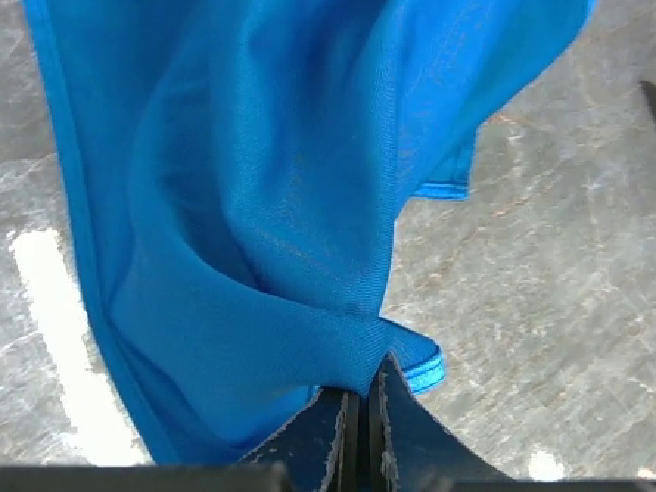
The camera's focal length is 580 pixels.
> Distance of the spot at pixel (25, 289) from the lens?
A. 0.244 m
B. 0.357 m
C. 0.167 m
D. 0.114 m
A. 0.244 m
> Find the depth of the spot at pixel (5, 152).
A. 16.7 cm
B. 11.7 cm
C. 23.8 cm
C. 23.8 cm
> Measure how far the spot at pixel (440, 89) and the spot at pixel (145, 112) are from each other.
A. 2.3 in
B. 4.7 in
B. 4.7 in
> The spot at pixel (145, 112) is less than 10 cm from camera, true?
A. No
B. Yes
A. No
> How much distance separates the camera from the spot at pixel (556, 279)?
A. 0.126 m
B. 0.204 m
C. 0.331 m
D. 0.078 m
C. 0.331 m
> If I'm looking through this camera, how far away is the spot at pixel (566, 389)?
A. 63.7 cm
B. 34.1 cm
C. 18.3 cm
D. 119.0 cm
B. 34.1 cm
